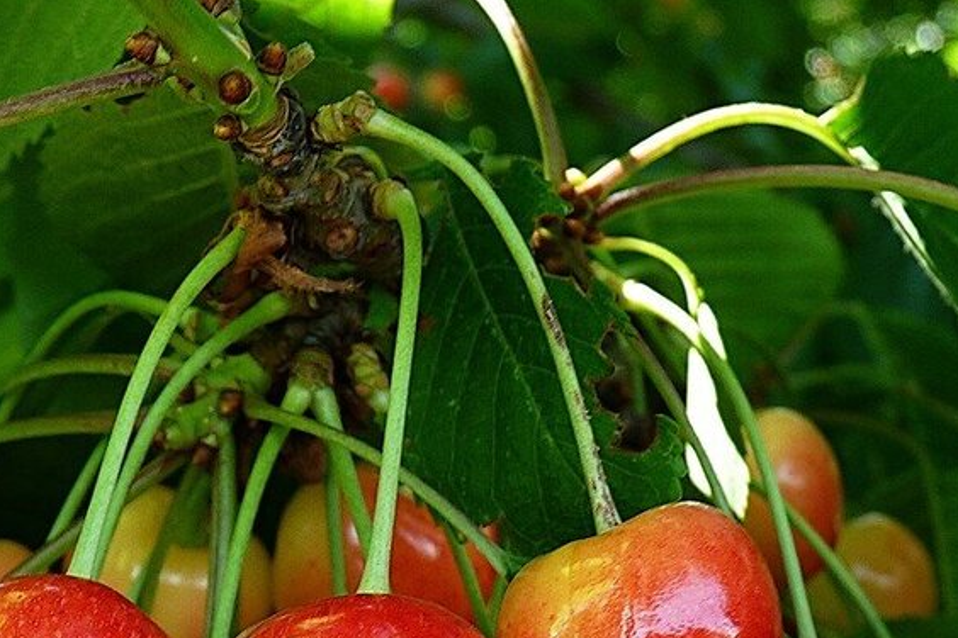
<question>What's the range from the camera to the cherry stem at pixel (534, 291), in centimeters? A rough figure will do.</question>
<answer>The camera is 20 centimetres from the cherry stem at pixel (534, 291).</answer>
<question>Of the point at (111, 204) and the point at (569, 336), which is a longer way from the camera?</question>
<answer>The point at (111, 204) sits farther back.</answer>
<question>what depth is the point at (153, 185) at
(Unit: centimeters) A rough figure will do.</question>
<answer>Approximately 23 centimetres.</answer>
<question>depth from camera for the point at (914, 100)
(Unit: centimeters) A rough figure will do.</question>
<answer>Close to 23 centimetres.</answer>
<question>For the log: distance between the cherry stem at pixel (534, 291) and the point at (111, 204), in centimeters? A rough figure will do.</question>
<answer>It comes to 5 centimetres.</answer>
